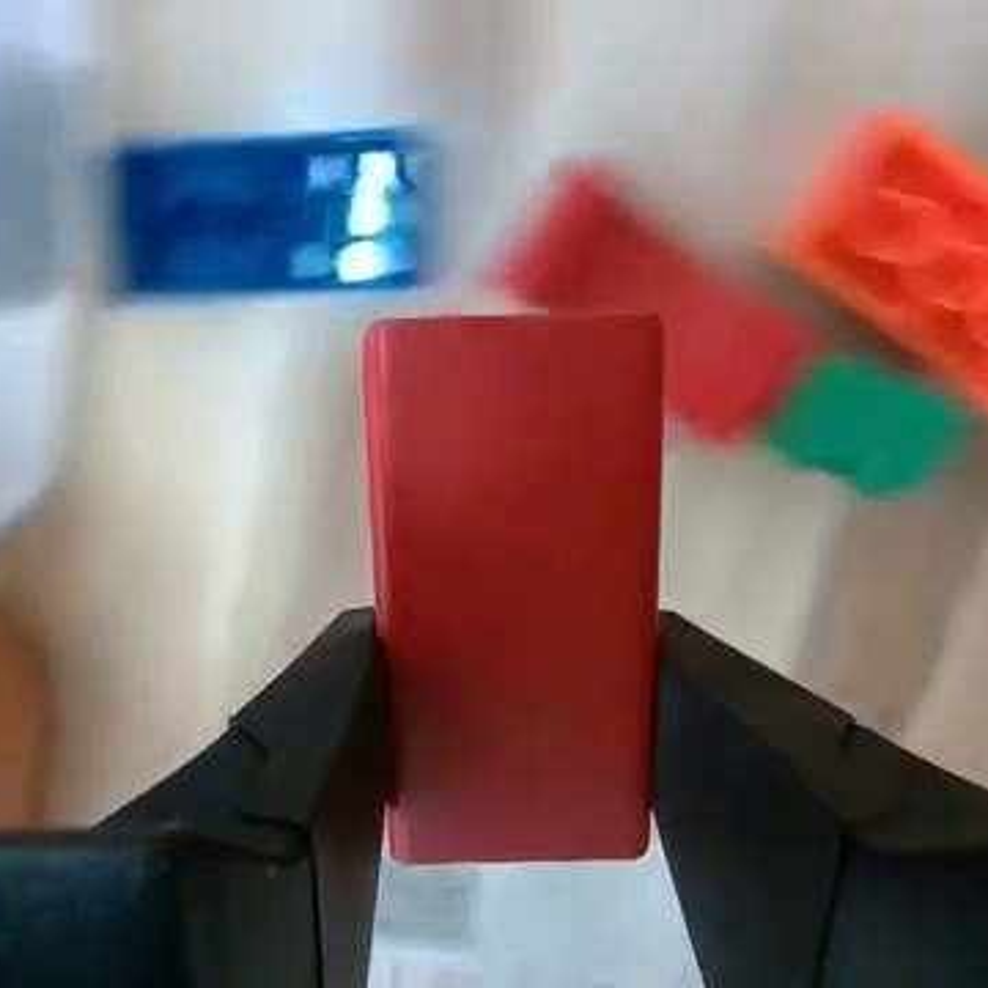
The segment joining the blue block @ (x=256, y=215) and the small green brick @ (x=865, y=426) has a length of 13.5 centimetres.
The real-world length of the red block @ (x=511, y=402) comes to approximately 5.8 centimetres.
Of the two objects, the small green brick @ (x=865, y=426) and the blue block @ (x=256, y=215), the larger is the blue block.
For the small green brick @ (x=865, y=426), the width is 2.4 centimetres.
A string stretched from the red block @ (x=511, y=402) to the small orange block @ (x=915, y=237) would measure 13.6 centimetres.
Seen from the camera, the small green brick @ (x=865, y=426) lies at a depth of 18.0 centimetres.
